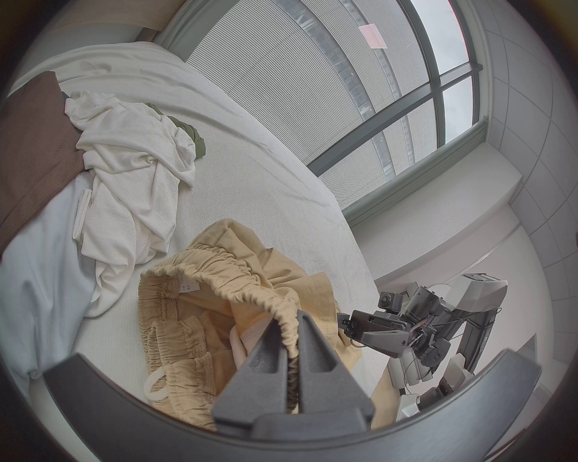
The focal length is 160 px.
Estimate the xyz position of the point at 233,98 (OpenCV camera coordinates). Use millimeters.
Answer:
(-385, -912, 835)

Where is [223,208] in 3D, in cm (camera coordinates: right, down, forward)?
(-12.0, -4.2, 27.1)

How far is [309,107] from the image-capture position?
1018 mm

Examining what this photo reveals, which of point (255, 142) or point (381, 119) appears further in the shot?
point (381, 119)

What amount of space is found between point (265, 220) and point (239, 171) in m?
0.147

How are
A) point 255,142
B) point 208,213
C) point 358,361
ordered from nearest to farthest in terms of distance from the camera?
1. point 208,213
2. point 358,361
3. point 255,142

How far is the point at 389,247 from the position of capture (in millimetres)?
1721

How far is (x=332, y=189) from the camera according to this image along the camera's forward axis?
5.436ft

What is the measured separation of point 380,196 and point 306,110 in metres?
1.232

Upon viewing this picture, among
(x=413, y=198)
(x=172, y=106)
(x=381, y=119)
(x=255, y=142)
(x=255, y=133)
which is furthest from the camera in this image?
(x=413, y=198)

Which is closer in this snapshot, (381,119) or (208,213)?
(208,213)

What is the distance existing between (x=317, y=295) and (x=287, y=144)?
1328 millimetres

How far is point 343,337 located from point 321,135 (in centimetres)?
144.1

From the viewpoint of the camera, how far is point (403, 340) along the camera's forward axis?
0.445 feet

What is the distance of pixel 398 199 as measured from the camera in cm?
170.3

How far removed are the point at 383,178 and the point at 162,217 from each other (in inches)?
80.21

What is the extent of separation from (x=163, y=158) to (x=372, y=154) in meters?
1.729

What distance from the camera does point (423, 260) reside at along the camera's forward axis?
1.614 m

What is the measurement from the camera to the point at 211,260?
9.2cm

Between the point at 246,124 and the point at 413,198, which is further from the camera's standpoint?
the point at 413,198

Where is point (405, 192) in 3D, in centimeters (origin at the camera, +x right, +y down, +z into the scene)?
(143.8, -48.1, 161.9)

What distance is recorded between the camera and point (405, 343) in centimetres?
13.5

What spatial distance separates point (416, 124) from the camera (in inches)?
44.01
